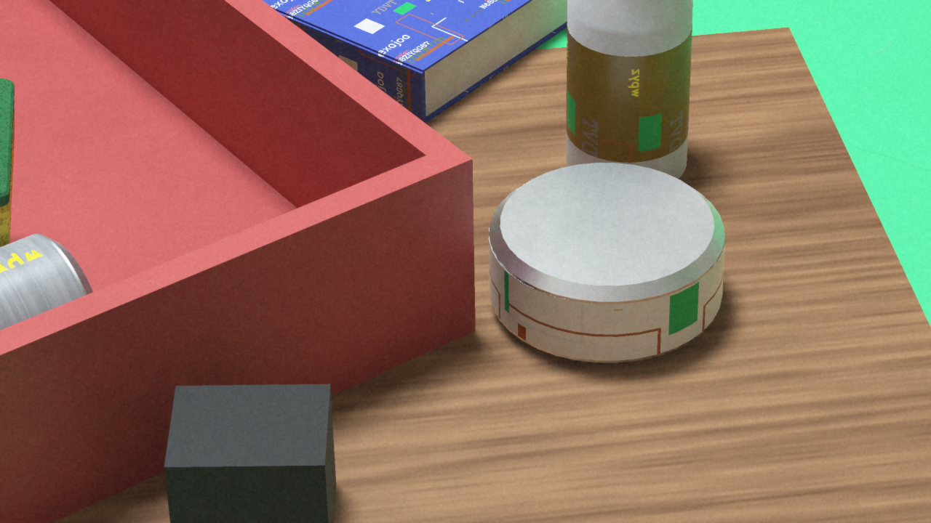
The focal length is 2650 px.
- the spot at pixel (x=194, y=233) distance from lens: 100.7 centimetres
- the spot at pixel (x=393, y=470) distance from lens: 89.8 centimetres
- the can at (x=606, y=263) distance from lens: 93.3 centimetres
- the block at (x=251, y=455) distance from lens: 83.9 centimetres
